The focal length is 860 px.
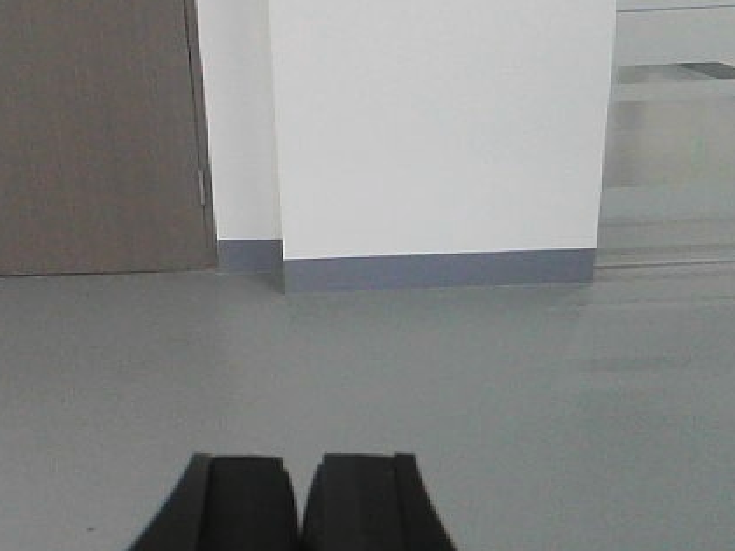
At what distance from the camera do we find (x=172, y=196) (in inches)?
109.63

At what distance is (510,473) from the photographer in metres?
1.73

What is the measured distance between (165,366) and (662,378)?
1.21 meters

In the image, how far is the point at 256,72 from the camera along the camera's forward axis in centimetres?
267.2

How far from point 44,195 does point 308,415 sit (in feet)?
4.43

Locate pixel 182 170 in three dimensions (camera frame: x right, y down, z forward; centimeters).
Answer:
(-59.4, -33.8, 275.8)

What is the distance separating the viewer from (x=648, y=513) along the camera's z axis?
5.261 feet

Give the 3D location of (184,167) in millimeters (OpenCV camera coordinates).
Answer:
(-587, -349, 2754)

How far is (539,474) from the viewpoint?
171.7 cm

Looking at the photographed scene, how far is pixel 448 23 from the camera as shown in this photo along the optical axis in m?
2.43

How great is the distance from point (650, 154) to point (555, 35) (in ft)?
1.61

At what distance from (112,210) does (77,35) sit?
0.55m

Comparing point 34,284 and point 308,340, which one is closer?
point 308,340

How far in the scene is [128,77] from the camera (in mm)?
2650

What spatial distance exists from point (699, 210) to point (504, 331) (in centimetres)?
83.0

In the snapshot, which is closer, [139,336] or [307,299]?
[139,336]

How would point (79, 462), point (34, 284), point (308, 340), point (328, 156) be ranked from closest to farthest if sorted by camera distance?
point (79, 462) < point (308, 340) < point (328, 156) < point (34, 284)

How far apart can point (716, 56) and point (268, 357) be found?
1554mm

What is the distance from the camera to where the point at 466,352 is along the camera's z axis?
2.25m

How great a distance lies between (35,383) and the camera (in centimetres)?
212.5

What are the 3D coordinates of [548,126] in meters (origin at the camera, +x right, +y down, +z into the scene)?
(0.516, -0.426, 2.545)

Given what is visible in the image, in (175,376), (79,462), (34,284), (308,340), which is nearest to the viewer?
(79,462)

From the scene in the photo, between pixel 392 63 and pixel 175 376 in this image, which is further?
pixel 392 63
